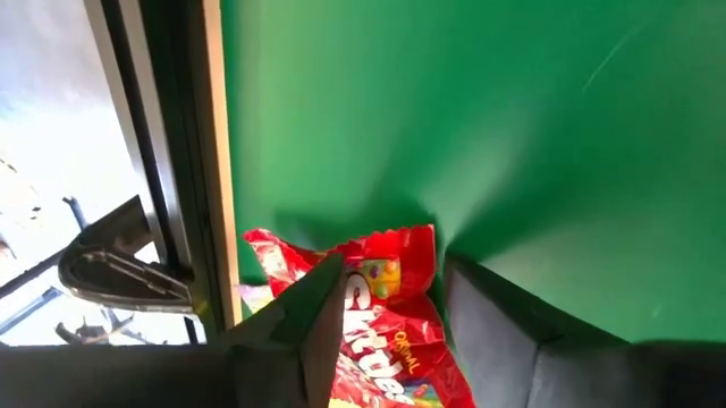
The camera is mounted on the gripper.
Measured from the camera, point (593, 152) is eight centimetres away.
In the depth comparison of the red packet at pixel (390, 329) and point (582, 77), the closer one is point (582, 77).
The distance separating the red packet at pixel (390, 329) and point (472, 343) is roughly three centimetres.
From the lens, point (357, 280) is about ten centimetres away.
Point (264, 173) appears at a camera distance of twelve centimetres.
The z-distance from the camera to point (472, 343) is eight centimetres.
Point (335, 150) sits ten centimetres from the camera.
